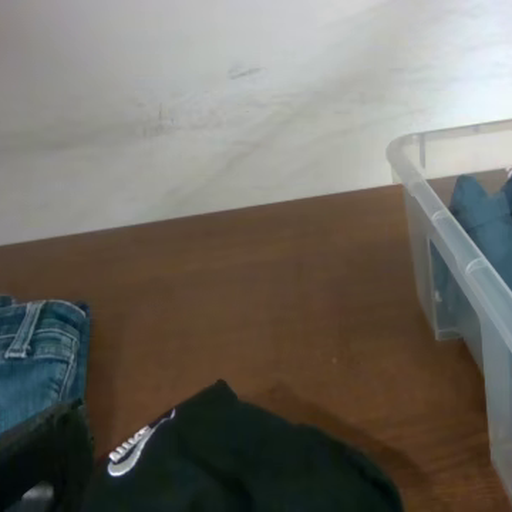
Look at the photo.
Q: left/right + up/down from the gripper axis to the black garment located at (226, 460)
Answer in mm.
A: The gripper should go 47 millimeters to the left and 127 millimeters down.
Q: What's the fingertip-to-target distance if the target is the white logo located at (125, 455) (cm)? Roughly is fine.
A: Looks like 18 centimeters.
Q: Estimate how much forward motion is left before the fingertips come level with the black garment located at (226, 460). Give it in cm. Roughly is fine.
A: 10 centimeters along the approach axis.
